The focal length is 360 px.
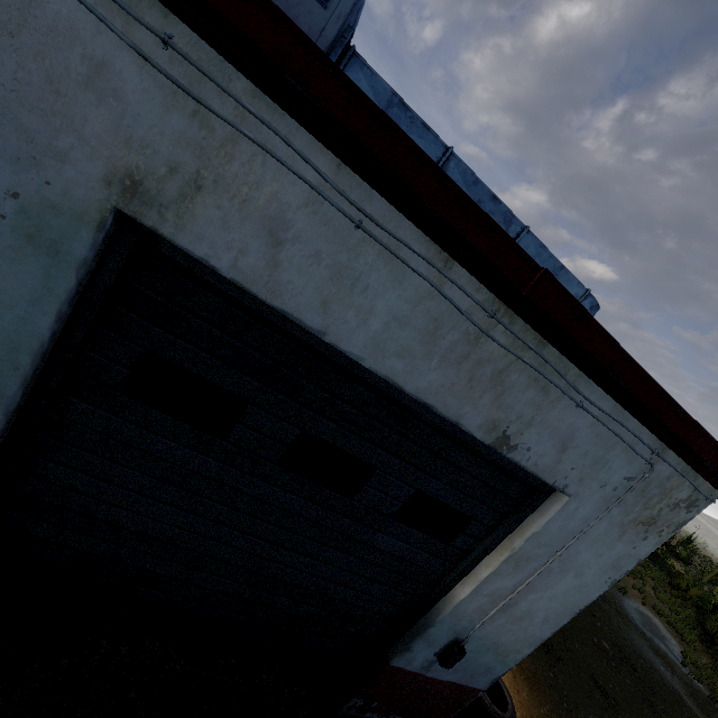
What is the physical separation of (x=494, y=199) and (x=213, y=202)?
2.42 m

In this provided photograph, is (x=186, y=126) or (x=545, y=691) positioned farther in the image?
(x=545, y=691)

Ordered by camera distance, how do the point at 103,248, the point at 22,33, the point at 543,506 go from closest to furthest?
the point at 22,33, the point at 103,248, the point at 543,506

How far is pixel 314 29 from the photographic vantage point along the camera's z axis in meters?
2.24

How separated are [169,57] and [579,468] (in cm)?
353

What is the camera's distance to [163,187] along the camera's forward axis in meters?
1.65

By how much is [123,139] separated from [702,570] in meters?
71.9

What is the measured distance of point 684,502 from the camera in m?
3.20

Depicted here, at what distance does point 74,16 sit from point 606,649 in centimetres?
1447

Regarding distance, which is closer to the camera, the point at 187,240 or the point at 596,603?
the point at 187,240

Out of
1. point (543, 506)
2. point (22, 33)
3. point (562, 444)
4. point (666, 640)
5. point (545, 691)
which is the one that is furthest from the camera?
point (666, 640)

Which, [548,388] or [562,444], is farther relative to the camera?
[562,444]

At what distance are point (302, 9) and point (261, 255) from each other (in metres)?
1.65

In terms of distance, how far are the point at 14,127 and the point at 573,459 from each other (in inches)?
148

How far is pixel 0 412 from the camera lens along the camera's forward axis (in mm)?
1931

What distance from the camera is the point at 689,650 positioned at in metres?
13.8

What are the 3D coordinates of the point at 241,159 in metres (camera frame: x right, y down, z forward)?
(-0.54, -0.92, 1.66)

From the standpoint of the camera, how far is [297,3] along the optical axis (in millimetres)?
2180

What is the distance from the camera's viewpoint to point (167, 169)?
5.33 feet

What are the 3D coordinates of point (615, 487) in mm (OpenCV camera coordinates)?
(2124, 1064, 2975)

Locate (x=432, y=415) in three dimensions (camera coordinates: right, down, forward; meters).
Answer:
(0.52, 0.40, 2.53)

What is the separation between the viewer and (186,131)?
5.19 feet

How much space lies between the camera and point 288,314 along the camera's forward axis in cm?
197
